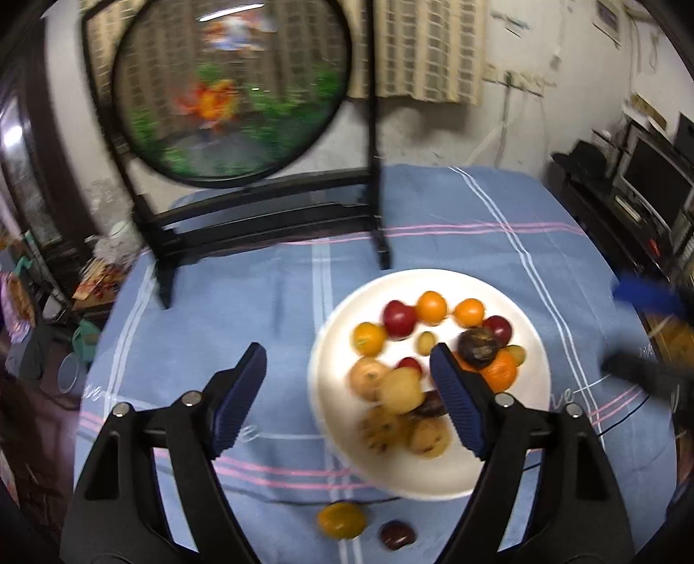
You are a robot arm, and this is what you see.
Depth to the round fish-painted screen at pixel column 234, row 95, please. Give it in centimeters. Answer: 22.7 cm.
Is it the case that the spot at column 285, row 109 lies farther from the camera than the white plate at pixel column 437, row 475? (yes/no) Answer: Yes.
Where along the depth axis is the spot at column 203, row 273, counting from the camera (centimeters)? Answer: 37.2 cm.
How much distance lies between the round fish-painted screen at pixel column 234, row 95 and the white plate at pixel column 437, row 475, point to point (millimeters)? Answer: 436 mm.
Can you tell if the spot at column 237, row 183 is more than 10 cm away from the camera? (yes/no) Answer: Yes.
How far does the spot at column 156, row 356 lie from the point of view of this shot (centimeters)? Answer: 27.7 cm.
